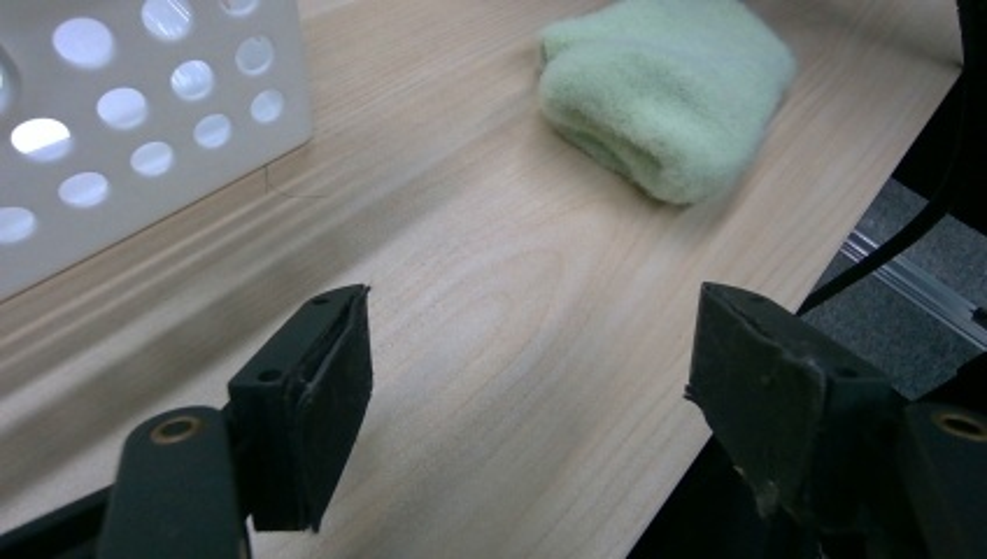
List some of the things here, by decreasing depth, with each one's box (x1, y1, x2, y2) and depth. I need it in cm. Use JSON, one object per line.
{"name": "light green towel", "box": [540, 0, 796, 205], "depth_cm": 15.0}
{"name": "white perforated plastic basket", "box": [0, 0, 312, 298], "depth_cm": 10.2}

